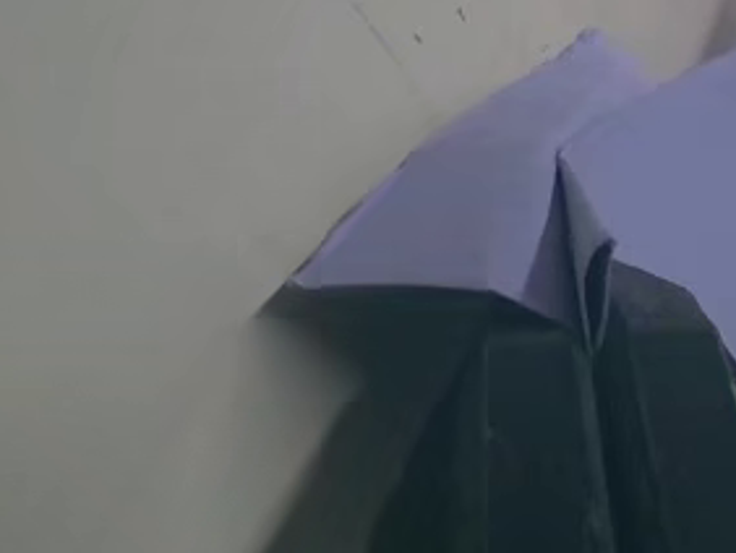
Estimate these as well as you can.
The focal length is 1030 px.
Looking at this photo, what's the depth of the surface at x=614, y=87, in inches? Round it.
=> It's 5 inches away.
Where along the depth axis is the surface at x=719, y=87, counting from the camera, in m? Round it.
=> I'd say 0.13 meters.
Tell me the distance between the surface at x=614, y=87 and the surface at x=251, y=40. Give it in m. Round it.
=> They're about 0.05 meters apart.
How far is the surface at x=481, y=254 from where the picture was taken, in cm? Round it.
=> Around 9 centimeters.
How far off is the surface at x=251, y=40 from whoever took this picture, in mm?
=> That's 94 millimeters.
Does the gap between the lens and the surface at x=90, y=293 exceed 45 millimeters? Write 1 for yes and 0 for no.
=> 1
